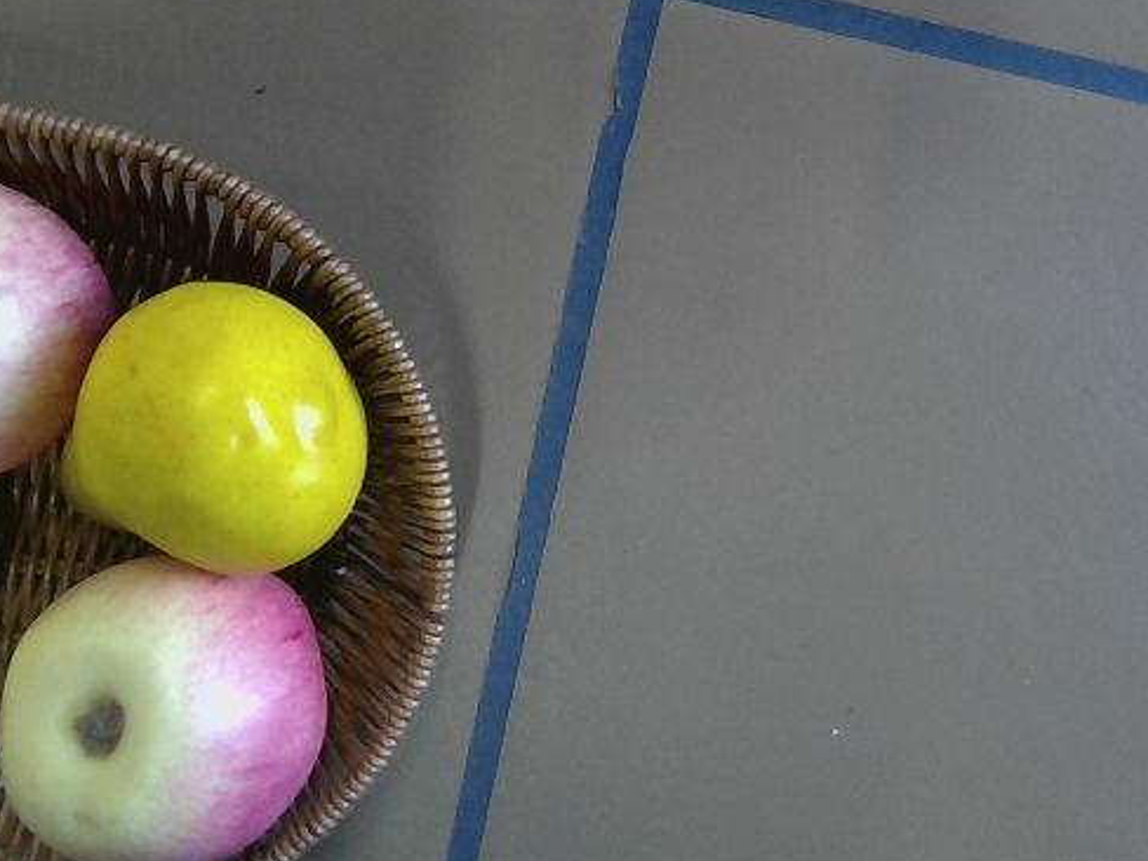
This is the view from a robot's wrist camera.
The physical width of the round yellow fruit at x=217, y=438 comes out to 7.3 cm.
